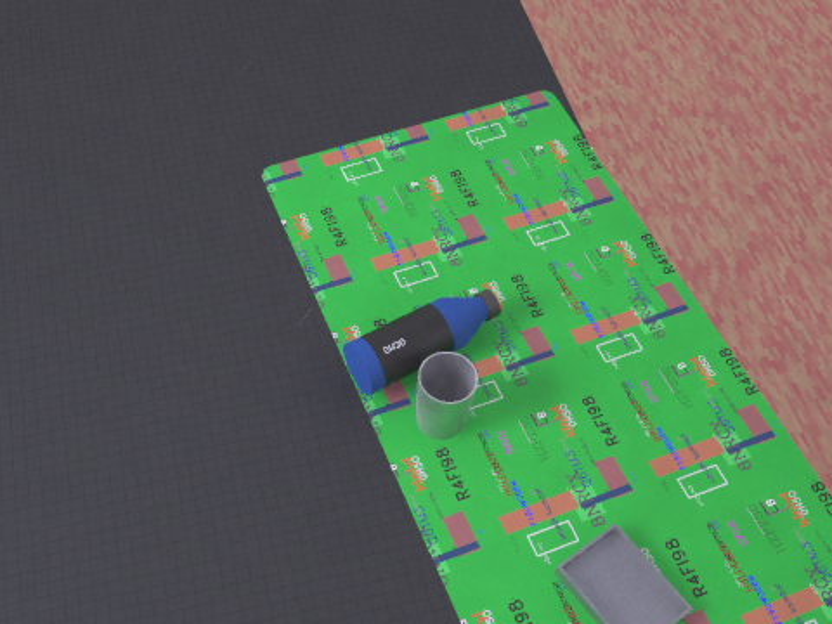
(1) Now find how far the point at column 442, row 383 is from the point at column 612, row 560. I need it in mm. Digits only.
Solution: 222
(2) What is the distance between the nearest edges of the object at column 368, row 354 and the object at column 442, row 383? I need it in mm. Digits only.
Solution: 21
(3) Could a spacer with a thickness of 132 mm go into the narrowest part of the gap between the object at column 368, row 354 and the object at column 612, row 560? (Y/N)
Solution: Y
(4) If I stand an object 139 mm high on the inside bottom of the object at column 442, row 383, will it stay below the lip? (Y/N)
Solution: N
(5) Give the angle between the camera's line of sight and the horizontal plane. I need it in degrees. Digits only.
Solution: 56
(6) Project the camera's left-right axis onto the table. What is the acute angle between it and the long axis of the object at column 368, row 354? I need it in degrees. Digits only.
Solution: 32
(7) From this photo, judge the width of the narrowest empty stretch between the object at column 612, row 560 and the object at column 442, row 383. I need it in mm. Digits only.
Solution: 154
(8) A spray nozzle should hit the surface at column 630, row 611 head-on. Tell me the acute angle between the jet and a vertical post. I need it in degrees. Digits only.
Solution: 0
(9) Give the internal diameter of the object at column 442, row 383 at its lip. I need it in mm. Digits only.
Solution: 51
